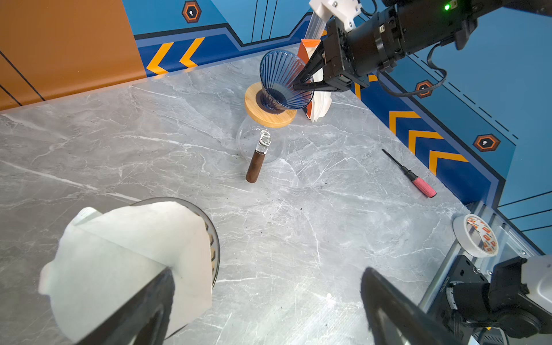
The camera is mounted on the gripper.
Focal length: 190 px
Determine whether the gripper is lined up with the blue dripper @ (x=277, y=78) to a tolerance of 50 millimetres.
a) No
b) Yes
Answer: a)
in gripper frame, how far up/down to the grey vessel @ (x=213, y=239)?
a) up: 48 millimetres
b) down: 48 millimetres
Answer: b)
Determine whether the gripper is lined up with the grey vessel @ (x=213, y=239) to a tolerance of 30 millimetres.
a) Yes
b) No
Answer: b)
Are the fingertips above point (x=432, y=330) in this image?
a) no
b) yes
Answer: b)
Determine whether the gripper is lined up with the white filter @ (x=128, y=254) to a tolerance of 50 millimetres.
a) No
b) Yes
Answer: a)
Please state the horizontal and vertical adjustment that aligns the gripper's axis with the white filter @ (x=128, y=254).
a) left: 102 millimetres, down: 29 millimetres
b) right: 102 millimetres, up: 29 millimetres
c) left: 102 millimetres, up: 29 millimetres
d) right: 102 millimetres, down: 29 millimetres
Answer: a)
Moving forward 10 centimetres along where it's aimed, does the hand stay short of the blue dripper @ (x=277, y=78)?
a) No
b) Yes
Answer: b)
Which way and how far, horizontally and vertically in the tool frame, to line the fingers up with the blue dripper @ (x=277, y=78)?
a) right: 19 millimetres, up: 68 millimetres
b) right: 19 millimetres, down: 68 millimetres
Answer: a)
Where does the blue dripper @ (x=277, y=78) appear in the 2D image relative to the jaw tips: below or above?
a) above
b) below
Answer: a)
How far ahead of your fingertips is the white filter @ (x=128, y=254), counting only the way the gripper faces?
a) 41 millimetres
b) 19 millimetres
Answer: a)
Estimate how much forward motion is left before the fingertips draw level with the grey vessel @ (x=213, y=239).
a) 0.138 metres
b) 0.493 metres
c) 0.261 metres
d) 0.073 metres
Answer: d)
